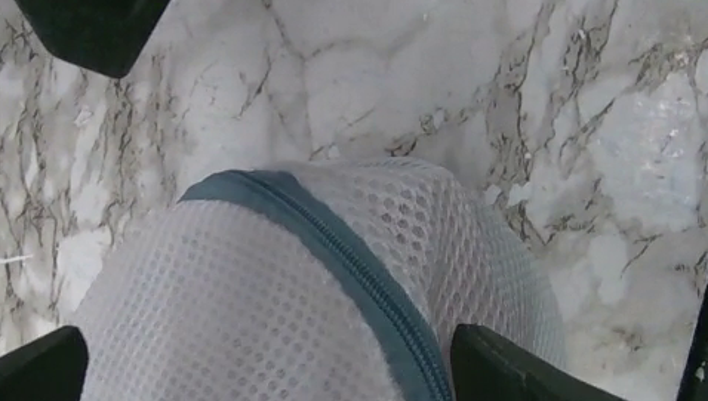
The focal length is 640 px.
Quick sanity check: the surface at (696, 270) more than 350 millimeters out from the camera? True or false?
False

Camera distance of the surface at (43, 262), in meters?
About 0.298 meters.

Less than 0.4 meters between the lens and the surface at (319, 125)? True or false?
True

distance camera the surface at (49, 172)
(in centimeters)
Maybe 30.1 centimeters.

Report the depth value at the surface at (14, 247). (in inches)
Approximately 11.9 inches.

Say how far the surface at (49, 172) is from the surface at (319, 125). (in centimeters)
About 13.5 centimeters apart.

